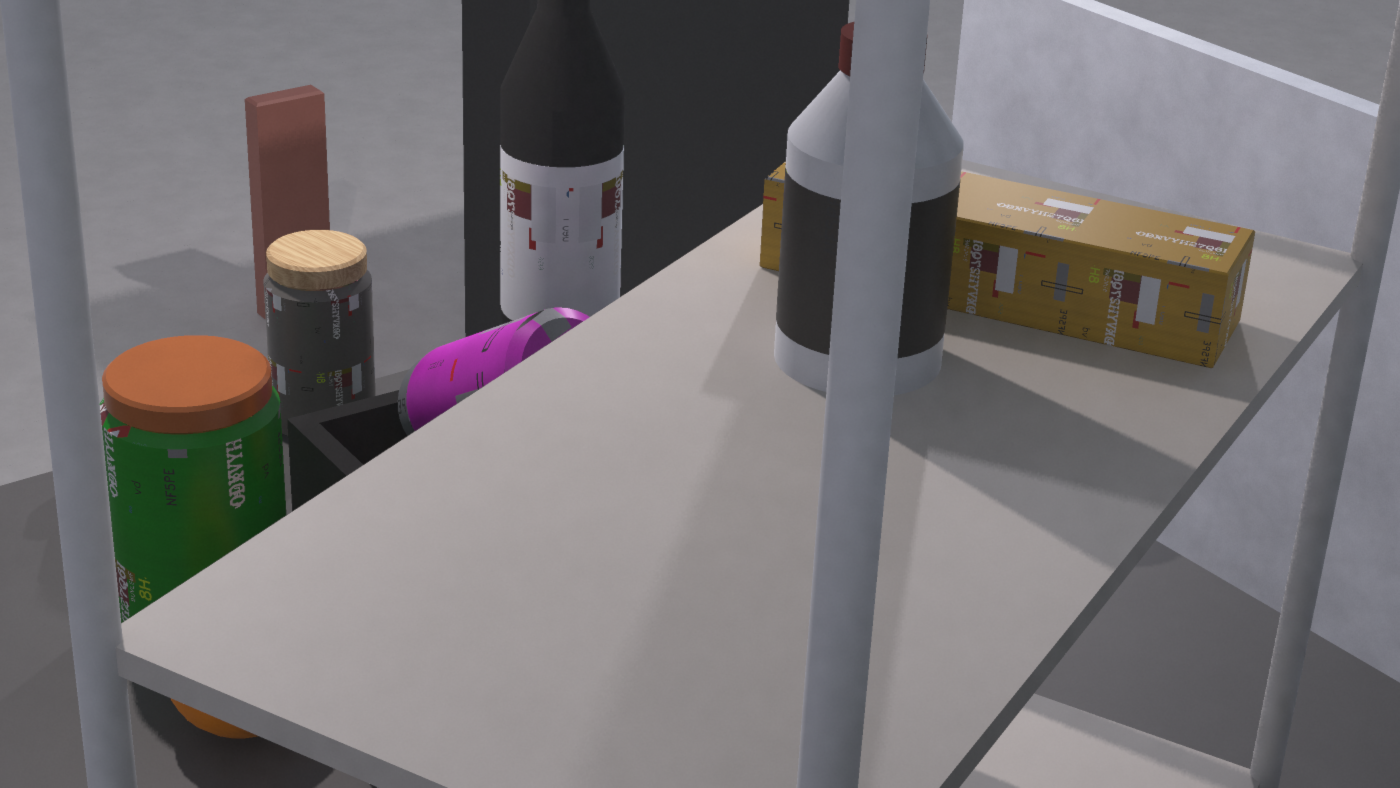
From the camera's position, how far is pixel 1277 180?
1413 mm

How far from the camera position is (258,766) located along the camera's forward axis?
3.410ft

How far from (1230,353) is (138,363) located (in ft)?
1.769

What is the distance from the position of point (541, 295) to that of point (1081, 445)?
645mm

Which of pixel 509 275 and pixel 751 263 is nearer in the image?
pixel 751 263

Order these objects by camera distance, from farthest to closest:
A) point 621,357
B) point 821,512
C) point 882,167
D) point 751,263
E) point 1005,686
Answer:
point 751,263 → point 621,357 → point 1005,686 → point 821,512 → point 882,167

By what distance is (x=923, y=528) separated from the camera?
71.3 cm

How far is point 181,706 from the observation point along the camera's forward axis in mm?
1035

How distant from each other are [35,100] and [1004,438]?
0.360m

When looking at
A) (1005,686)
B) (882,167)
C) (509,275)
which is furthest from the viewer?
(509,275)

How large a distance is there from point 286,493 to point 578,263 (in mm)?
232

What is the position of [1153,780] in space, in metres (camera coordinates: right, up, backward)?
(0.215, -0.183, -1.041)

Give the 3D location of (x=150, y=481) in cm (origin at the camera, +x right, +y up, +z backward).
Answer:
(-26.5, -4.2, -106.0)

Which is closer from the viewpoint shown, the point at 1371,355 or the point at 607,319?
the point at 607,319

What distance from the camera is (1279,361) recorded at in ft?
2.729

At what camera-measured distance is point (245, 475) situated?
1.072 m

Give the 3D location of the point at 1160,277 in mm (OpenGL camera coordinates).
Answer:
(171, 43, -817)

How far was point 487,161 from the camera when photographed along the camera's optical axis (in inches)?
111.03

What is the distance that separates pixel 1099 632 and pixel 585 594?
562 millimetres

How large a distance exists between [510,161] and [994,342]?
56.3 cm

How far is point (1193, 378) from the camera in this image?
816mm

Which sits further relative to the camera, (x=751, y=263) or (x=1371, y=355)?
(x=1371, y=355)

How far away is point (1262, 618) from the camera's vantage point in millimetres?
1188
